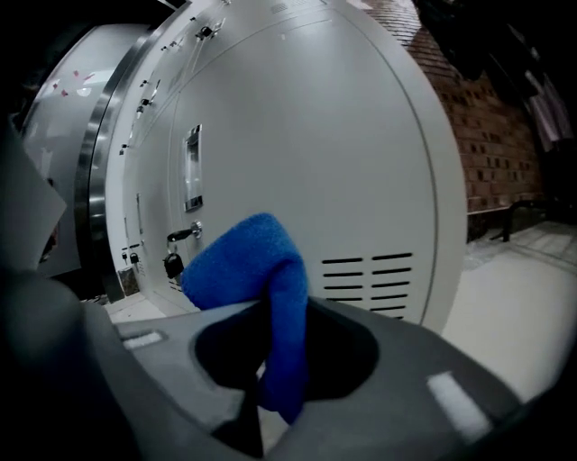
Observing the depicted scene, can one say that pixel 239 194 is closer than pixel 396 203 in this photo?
No

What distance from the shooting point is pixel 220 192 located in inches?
4.96

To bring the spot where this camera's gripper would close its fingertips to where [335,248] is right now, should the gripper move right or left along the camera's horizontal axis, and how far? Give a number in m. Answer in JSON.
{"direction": "right", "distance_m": 0.040}

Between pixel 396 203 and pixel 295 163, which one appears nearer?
pixel 396 203

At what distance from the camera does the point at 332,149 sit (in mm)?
86

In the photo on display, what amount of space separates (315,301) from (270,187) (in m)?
0.092

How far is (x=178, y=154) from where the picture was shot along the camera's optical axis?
5.93 inches

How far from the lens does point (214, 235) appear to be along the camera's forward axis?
0.448 ft

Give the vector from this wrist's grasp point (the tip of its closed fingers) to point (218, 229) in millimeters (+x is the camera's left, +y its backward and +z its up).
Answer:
(67, -26, 53)

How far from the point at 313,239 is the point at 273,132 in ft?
0.305

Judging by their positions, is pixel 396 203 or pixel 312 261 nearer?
pixel 396 203

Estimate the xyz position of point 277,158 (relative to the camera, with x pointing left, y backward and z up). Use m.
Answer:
(0.010, -0.101, 0.057)

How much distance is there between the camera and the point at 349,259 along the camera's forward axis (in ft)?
0.302

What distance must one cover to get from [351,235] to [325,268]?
31 mm

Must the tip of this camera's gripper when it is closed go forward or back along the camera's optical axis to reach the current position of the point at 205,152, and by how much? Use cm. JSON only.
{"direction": "forward", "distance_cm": 2.3}

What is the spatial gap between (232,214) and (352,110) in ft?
0.439

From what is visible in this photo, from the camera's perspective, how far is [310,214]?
9.8cm

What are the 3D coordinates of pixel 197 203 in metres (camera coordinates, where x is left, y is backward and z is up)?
(0.106, -0.139, 0.029)

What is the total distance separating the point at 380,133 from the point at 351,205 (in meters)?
0.057

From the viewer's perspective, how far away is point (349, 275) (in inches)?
3.68

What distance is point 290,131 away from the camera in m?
0.094

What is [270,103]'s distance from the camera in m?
0.096

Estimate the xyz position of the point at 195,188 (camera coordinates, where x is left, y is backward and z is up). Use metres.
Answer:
(0.113, -0.141, 0.049)

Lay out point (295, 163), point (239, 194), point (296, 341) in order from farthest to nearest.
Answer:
point (239, 194) → point (295, 163) → point (296, 341)

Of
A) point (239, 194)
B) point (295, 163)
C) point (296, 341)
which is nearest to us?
point (296, 341)

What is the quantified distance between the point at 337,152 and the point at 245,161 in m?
0.078

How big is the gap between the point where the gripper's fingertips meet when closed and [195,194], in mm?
146
